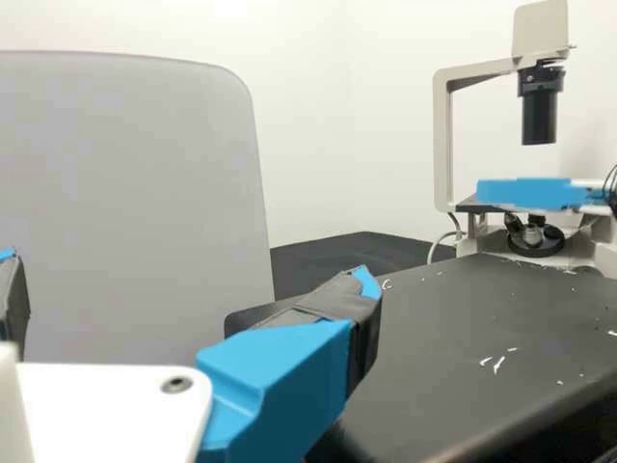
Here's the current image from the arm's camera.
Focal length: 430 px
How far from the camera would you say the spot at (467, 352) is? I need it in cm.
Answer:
Around 26.9 cm.
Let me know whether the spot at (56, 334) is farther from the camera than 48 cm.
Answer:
No.
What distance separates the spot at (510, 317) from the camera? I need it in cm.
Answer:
Around 31.2 cm.
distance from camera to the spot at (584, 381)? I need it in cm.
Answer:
Around 22.7 cm.
